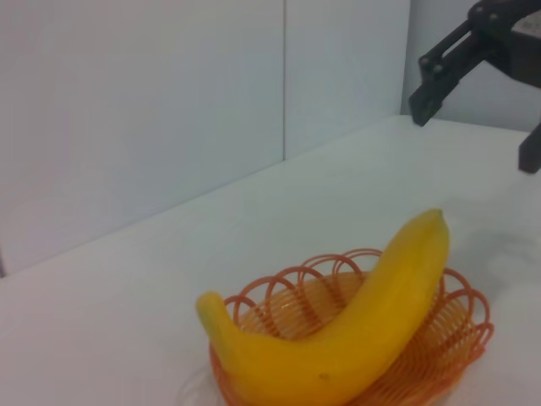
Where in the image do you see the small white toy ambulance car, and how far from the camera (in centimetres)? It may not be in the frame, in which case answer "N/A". N/A
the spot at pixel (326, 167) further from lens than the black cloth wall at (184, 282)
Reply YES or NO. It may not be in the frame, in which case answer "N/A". N/A
Is it the spot at pixel (99, 322) or the spot at pixel (458, 374) that's farther from the camera? the spot at pixel (99, 322)
Any basket in view? Reply YES or NO. YES
Find a white wall and give the pixel. It may not be in the frame, in which case answer "N/A". (169, 101)
